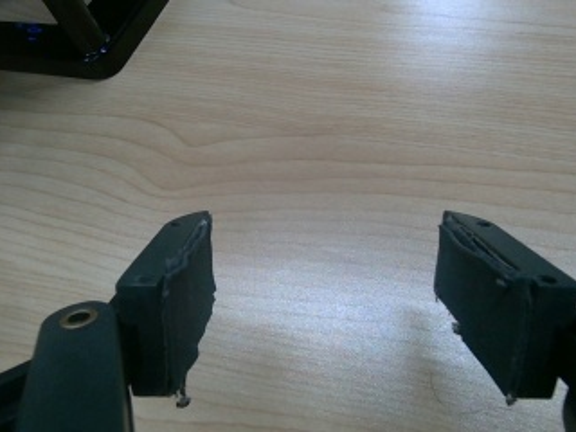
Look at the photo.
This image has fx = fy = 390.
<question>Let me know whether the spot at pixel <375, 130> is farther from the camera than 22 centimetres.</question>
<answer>No.</answer>
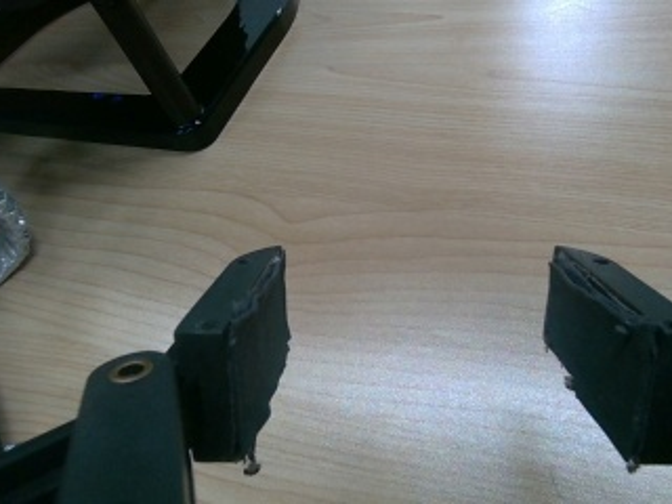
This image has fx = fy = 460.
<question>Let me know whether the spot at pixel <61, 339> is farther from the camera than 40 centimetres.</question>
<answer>No.</answer>
